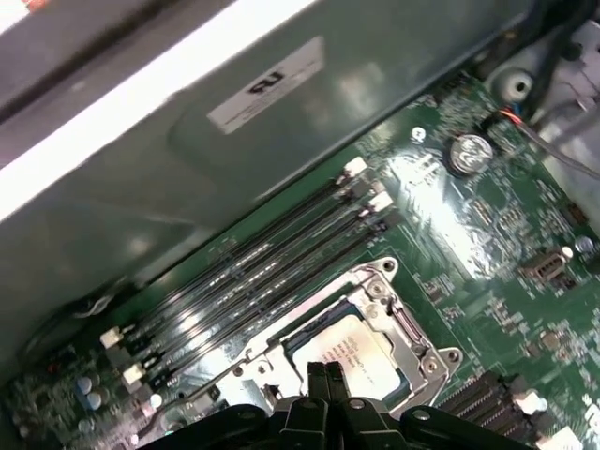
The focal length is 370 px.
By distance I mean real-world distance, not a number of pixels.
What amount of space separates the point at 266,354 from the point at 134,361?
6.2cm

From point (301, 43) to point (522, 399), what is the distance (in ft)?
0.586

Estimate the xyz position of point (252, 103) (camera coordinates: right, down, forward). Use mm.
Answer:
(-11, -31, 91)

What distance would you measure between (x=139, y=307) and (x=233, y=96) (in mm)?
148

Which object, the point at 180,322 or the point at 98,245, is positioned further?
the point at 180,322

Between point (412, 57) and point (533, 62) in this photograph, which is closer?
point (412, 57)

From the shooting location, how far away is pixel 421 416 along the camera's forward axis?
0.104 metres

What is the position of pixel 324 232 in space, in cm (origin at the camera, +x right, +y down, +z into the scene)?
(1.3, 0.1, 18.9)

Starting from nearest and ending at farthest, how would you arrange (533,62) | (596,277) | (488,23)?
(488,23)
(596,277)
(533,62)

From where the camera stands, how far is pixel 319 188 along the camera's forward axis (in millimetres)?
190

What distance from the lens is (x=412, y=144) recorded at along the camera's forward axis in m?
0.194

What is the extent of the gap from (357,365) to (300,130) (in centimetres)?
11.5

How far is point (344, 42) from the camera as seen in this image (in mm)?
92

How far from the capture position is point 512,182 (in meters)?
0.191

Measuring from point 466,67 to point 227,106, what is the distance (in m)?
0.159

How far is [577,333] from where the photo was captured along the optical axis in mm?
185

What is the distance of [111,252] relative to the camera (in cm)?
13.2

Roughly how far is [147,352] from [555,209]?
0.221 meters

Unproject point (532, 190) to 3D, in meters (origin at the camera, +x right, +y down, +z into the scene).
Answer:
(0.121, -0.020, 0.190)

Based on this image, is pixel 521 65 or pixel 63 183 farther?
pixel 521 65

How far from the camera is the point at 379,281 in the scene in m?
0.184

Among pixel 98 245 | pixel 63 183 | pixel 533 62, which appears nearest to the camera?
pixel 63 183

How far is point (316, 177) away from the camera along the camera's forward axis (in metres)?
0.192
